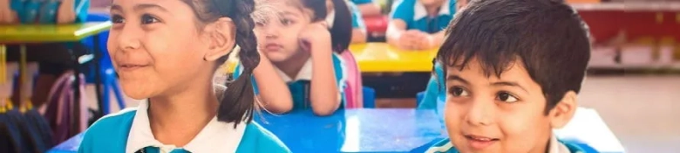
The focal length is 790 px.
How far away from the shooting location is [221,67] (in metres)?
1.05

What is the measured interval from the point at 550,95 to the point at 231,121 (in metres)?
0.42

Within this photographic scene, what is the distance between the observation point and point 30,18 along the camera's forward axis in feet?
6.68

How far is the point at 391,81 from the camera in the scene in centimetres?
186

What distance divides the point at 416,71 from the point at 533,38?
0.73m

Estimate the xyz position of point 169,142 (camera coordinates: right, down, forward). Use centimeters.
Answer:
(-23, 9, 106)

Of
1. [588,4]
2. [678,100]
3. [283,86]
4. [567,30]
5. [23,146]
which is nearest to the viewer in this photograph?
[567,30]

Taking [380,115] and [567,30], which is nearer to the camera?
[567,30]

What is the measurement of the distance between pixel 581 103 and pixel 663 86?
2.85 metres

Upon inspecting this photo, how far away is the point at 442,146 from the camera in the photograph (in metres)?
1.11

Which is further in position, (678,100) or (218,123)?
(678,100)

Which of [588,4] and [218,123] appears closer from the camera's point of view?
[218,123]

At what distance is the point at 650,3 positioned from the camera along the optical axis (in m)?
3.73

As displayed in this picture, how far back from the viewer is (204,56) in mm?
1029

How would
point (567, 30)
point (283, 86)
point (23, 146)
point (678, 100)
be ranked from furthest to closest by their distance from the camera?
point (678, 100), point (23, 146), point (283, 86), point (567, 30)

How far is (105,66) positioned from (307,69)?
392mm

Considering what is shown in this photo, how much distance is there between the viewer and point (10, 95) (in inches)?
97.2

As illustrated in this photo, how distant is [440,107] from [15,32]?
1093 mm

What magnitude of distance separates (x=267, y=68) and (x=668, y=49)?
287 cm

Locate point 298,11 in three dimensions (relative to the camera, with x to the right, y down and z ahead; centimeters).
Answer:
(-8, -12, 145)

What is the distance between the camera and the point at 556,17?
95 centimetres

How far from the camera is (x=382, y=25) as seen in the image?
2.11 m

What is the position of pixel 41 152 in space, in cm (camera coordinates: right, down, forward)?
(-76, 19, 200)
